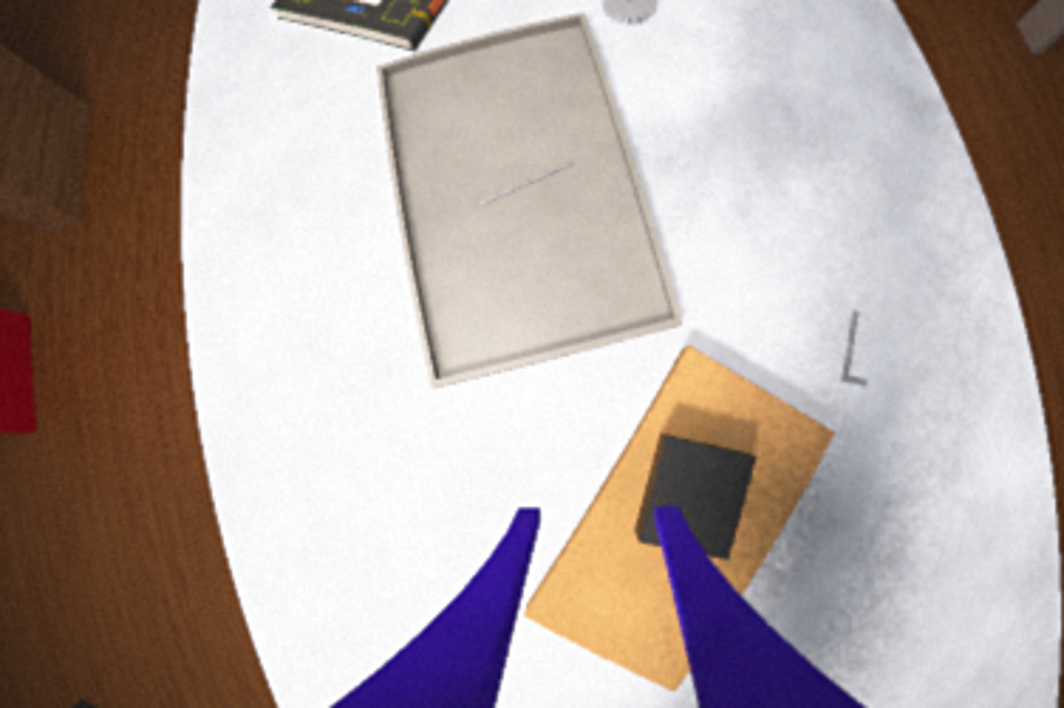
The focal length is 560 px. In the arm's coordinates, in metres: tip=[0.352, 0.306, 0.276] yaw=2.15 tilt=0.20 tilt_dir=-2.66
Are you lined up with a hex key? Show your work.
Hex key: pixel (850, 349)
Going straight down, the gripper lands at: (591, 447)
Offset right in the image ≈ 0.176 m
Offset up in the image ≈ 0.059 m
Image right, in the arm's axes = (cos(yaw), sin(yaw)) = (cos(2.15), sin(2.15)) = (-0.547, 0.837)
Image up, in the arm's axes = (-sin(yaw), cos(yaw)) = (-0.837, -0.547)
Move = offset right × image right + offset up × image up = 0.176 × (-0.547, 0.837) + 0.059 × (-0.837, -0.547) = (-0.146, 0.115) m
Target = tip + move = (0.352, 0.306) + (-0.146, 0.115) = (0.206, 0.421) m
Length of the move = √((-0.146)² + 0.115²) = 0.186 m
Lined up (within 0.02 m)? 0.186 ≥ 0.02, so no
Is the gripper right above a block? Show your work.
Block: pixel (697, 491)
Going straight down, the gripper lands at: (591, 447)
Offset right in the image ≈ 0.056 m
Offset up in the image ≈ -0.020 m
Image right, in the arm's axes = (cos(yaw), sin(yaw)) = (cos(2.15), sin(2.15)) = (-0.547, 0.837)
Image up, in the arm's axes = (-sin(yaw), cos(yaw)) = (-0.837, -0.547)
Move = offset right × image right + offset up × image up = 0.056 × (-0.547, 0.837) + (-0.020) × (-0.837, -0.547) = (-0.014, 0.058) m
Target = tip + move = (0.352, 0.306) + (-0.014, 0.058) = (0.338, 0.364) m
Length of the move = √((-0.014)² + 0.058²) = 0.060 m
Lined up (within 0.02 m)? 0.060 ≥ 0.02, so no
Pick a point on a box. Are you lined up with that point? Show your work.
Box: pixel (626, 576)
Going straight down, the gripper lands at: (591, 447)
Offset right in the image ≈ 0.021 m
Offset up in the image ≈ -0.077 m
Image right, in the arm's axes = (cos(yaw), sin(yaw)) = (cos(2.15), sin(2.15)) = (-0.547, 0.837)
Image up, in the arm's axes = (-sin(yaw), cos(yaw)) = (-0.837, -0.547)
Move = offset right × image right + offset up × image up = 0.021 × (-0.547, 0.837) + (-0.077) × (-0.837, -0.547) = (0.053, 0.060) m
Target = tip + move = (0.352, 0.306) + (0.053, 0.060) = (0.405, 0.366) m
Length of the move = √(0.053² + 0.060²) = 0.080 m
Lined up (within 0.02 m)? 0.080 ≥ 0.02, so no
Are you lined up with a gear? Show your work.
Gear: pixel (629, 1)
Going straight down, the gripper lands at: (591, 447)
Offset right in the image ≈ 0.032 m
Offset up in the image ≈ 0.328 m
Image right, in the arm's axes = (cos(yaw), sin(yaw)) = (cos(2.15), sin(2.15)) = (-0.547, 0.837)
Image up, in the arm's axes = (-sin(yaw), cos(yaw)) = (-0.837, -0.547)
Move = offset right × image right + offset up × image up = 0.032 × (-0.547, 0.837) + 0.328 × (-0.837, -0.547) = (-0.292, -0.153) m
Target = tip + move = (0.352, 0.306) + (-0.292, -0.153) = (0.060, 0.153) m
Length of the move = √((-0.292)² + (-0.153)²) = 0.330 m
Lined up (within 0.02 m)? 0.330 ≥ 0.02, so no
